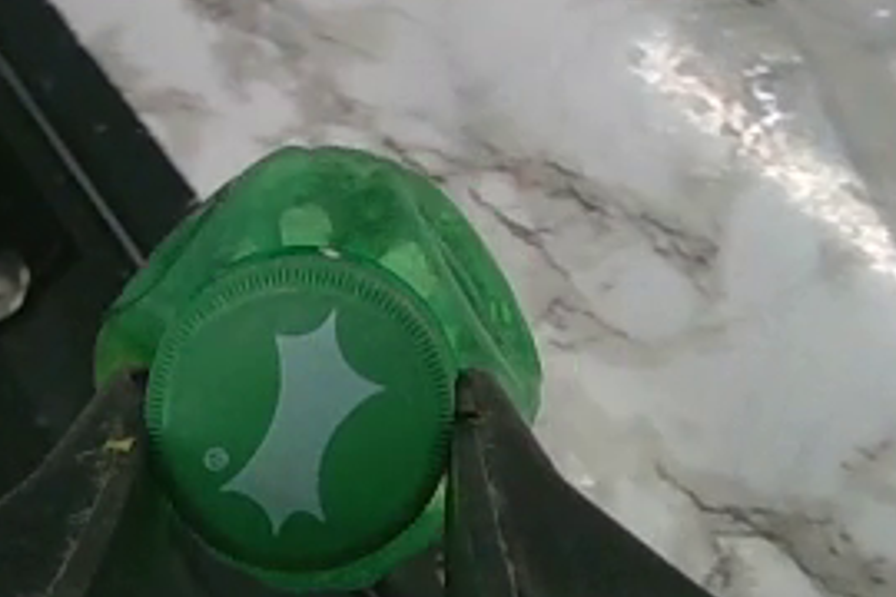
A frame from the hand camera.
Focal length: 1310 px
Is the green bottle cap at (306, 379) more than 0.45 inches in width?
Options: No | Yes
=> Yes
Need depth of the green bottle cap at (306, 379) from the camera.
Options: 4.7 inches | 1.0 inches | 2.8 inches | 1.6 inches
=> 4.7 inches
